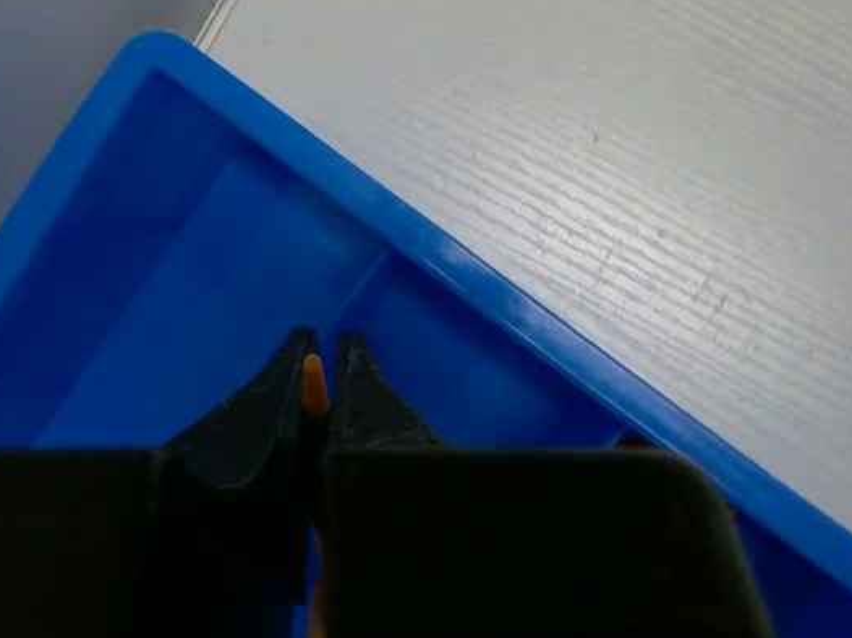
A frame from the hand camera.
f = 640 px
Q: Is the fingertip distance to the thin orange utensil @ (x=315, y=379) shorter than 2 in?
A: Yes
